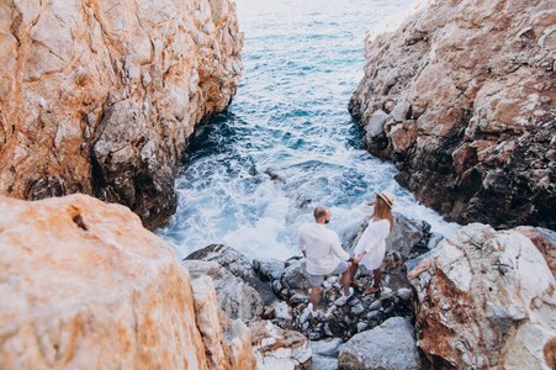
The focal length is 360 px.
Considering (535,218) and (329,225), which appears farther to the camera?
(329,225)

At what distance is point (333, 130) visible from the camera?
1729 cm

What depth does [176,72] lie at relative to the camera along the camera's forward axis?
1366 centimetres

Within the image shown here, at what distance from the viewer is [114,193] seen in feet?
31.4

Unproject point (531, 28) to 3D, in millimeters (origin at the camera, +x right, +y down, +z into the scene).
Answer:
(6466, -3947, 9751)

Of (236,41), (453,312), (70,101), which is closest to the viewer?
(453,312)

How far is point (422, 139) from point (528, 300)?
7.41m

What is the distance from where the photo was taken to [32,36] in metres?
7.45

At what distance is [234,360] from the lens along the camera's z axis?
350 cm

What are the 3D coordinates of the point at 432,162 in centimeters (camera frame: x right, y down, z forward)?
(452, -64, 1087)

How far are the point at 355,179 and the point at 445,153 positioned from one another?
134 inches

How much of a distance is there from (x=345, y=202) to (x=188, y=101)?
7.46m

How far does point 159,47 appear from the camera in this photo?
1225cm

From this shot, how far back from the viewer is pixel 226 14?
18878 mm

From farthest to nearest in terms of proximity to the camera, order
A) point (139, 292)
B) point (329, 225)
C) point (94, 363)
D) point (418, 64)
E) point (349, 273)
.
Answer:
point (418, 64) > point (329, 225) > point (349, 273) > point (139, 292) > point (94, 363)

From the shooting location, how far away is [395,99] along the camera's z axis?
14340 millimetres

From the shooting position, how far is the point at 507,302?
457cm

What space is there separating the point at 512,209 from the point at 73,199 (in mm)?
8926

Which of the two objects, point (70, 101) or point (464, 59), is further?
point (464, 59)

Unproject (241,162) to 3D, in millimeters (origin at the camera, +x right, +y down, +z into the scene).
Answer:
(-1561, -918, 15066)

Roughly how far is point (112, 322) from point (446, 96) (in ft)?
37.3

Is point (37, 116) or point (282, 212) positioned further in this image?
point (282, 212)

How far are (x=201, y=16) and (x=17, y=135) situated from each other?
35.7ft
